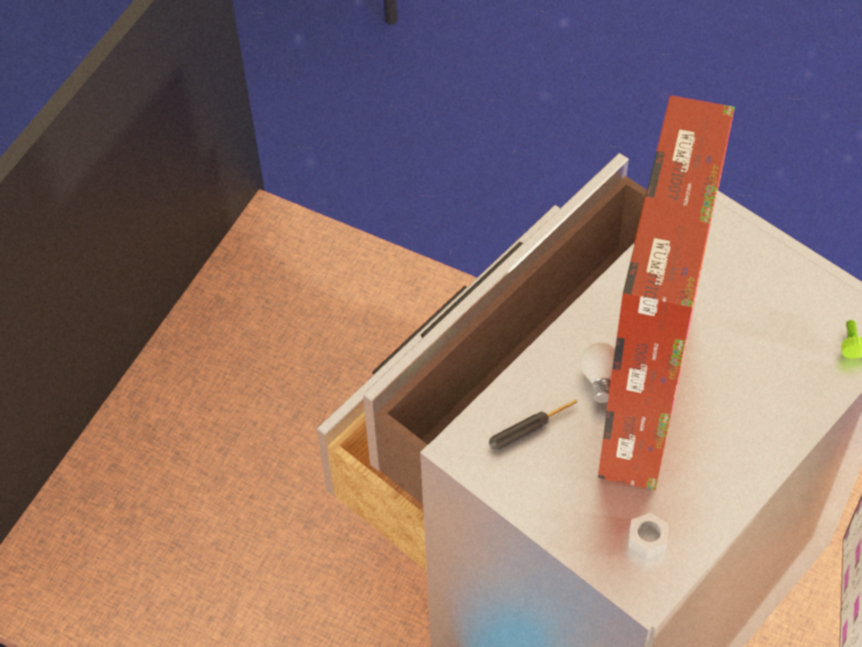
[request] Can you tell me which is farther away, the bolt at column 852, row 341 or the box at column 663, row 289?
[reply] bolt
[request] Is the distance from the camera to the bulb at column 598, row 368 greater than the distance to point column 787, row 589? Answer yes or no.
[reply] No
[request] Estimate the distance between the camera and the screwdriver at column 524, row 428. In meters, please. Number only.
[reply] 1.47
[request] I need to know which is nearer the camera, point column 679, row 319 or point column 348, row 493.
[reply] point column 679, row 319
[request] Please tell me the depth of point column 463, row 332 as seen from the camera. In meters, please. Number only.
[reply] 1.59
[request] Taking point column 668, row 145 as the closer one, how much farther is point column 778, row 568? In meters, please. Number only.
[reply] 0.43
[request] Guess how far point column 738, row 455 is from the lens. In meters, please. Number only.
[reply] 1.46
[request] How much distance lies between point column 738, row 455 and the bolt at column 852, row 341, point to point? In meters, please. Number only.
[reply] 0.16
